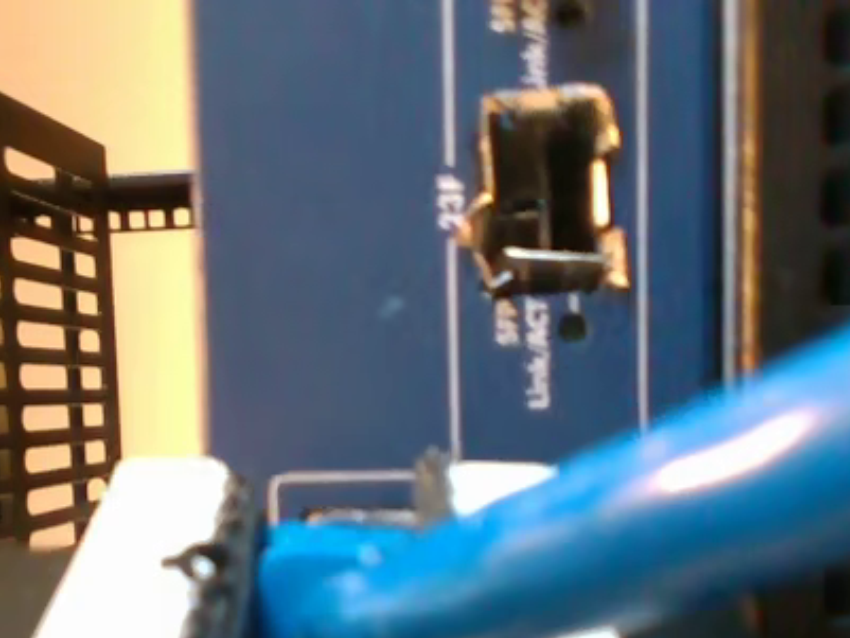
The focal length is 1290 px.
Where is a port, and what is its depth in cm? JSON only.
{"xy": [541, 234], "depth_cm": 10.4}
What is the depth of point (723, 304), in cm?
10.2
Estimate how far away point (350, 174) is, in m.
0.11
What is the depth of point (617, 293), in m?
0.10
